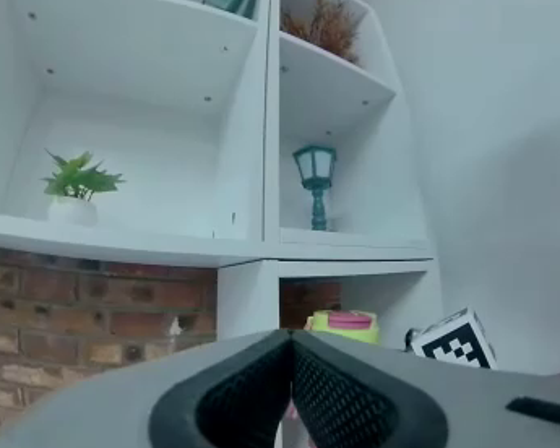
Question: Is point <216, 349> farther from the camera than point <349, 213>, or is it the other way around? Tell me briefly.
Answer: I think point <349, 213>.

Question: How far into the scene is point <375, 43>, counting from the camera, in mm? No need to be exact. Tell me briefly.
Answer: Depth: 471 mm.

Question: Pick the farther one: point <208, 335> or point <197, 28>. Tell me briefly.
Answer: Point <208, 335>, it's more distant.

